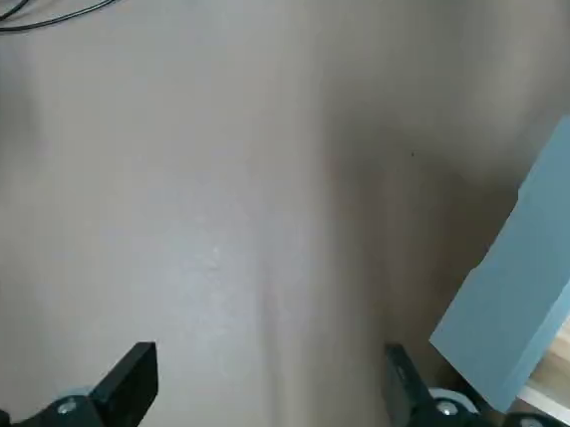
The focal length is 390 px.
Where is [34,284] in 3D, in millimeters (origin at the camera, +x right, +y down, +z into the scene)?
(-402, 114, 620)

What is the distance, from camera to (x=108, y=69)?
599 millimetres

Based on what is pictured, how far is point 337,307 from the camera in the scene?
63.0 centimetres

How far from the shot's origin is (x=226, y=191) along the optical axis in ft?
2.015

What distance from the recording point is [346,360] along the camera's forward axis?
0.636m

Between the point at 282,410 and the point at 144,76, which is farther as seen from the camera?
the point at 282,410

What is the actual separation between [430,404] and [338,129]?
1.791 ft

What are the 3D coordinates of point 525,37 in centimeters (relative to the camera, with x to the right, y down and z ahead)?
(37.8, -27.7, 60.3)

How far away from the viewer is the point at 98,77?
600 mm

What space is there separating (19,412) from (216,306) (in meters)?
0.373

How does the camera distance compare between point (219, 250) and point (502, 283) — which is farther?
point (219, 250)

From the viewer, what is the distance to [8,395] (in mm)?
630

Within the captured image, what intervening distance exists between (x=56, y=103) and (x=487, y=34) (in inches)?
26.68

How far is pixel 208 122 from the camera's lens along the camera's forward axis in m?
0.607

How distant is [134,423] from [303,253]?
50.7cm

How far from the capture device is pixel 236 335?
0.630 meters

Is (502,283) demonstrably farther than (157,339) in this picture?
No

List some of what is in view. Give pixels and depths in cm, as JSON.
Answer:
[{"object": "counter", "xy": [211, 239], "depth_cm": 61.9}]
